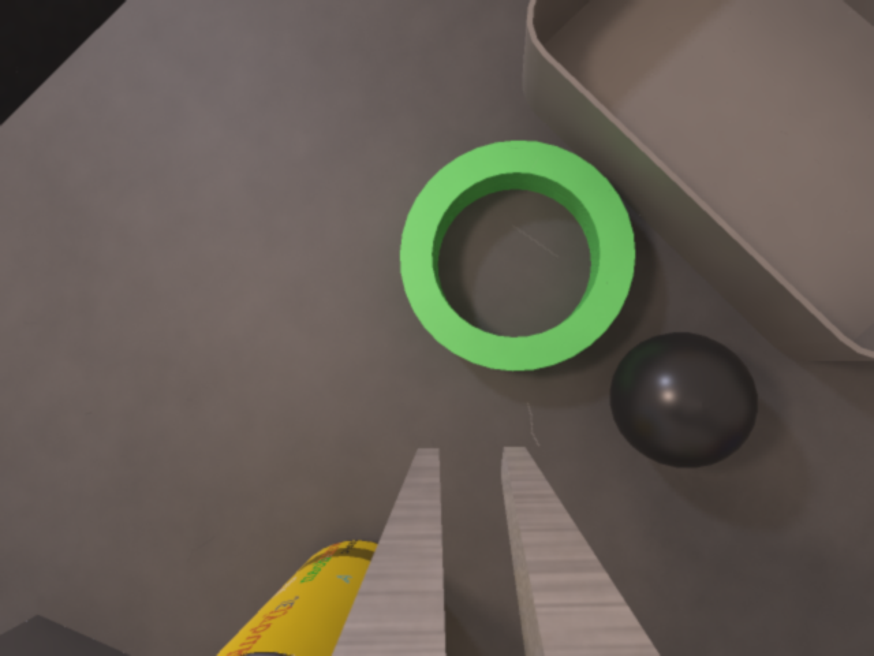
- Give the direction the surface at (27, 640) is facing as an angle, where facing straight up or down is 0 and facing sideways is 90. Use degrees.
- 90 deg
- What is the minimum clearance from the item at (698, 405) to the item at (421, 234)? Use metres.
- 0.013 m
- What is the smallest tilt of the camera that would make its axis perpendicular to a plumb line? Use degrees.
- 82 deg
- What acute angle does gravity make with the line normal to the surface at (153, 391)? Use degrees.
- 0 deg
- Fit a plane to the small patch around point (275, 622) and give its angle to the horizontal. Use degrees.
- 90 deg
